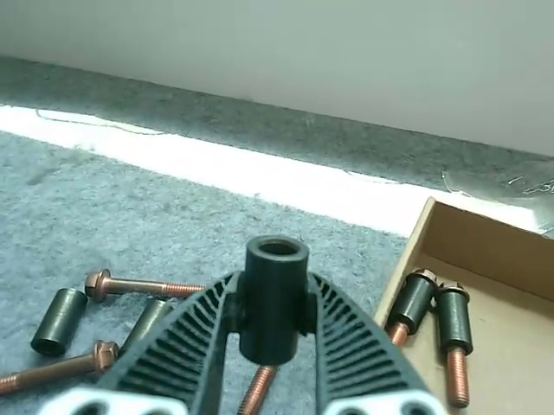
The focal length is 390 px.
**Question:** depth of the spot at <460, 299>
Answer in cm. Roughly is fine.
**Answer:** 24

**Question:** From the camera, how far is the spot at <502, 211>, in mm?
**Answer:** 340

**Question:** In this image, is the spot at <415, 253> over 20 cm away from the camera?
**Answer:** Yep

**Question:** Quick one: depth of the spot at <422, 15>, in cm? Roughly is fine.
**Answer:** 38

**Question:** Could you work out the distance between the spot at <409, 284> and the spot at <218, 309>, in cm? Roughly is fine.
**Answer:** 18

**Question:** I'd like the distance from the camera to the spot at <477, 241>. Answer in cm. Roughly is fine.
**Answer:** 26

